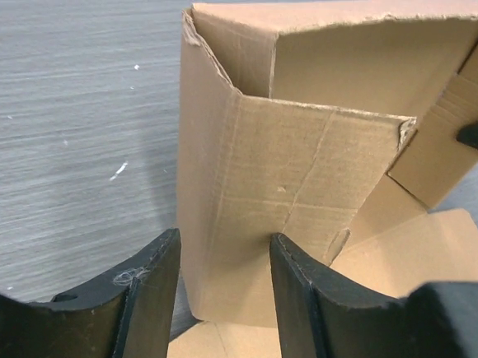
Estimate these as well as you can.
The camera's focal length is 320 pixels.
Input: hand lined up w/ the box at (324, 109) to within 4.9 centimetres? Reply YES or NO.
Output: NO
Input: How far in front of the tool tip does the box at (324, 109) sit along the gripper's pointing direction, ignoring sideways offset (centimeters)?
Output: 1.1 centimetres
